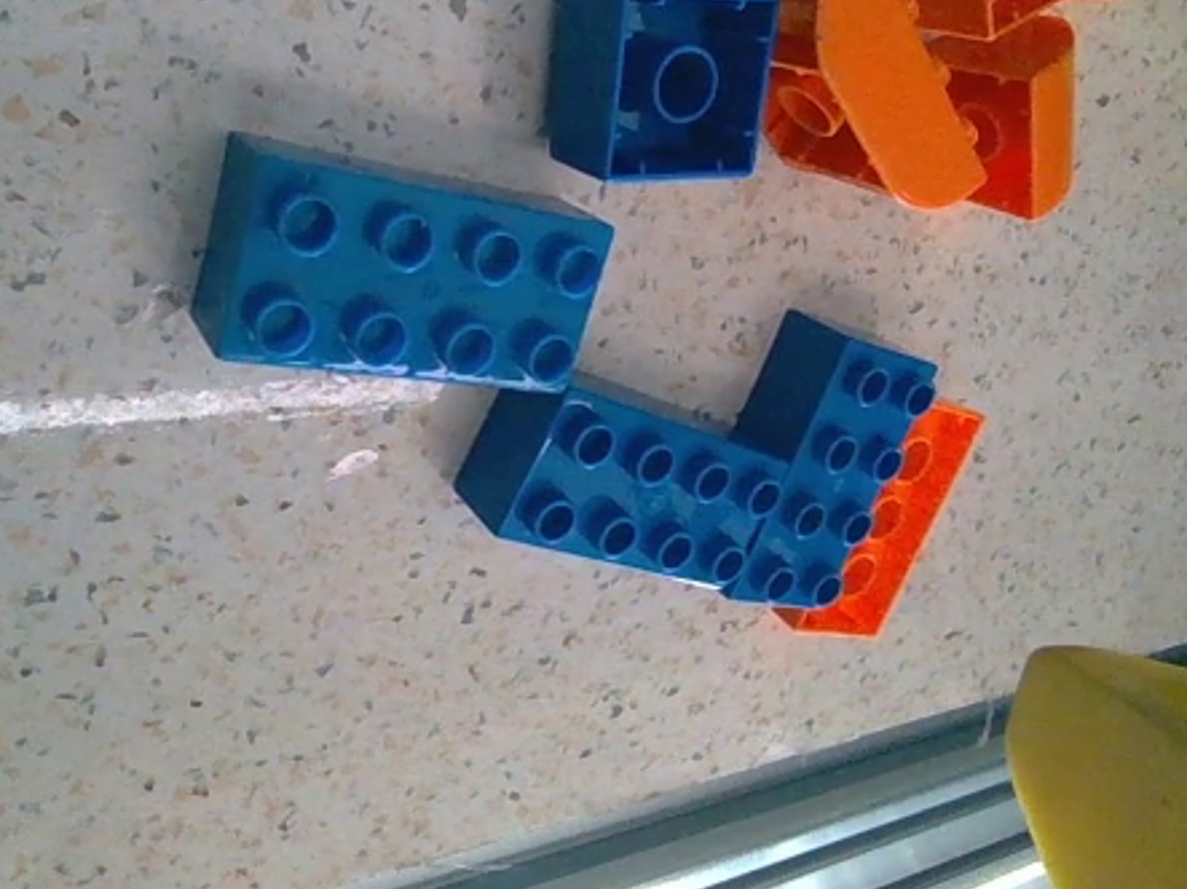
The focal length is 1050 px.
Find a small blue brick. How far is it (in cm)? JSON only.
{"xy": [596, 472], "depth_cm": 19.8}
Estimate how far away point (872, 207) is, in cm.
23.2
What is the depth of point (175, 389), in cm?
17.5
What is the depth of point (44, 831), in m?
0.19
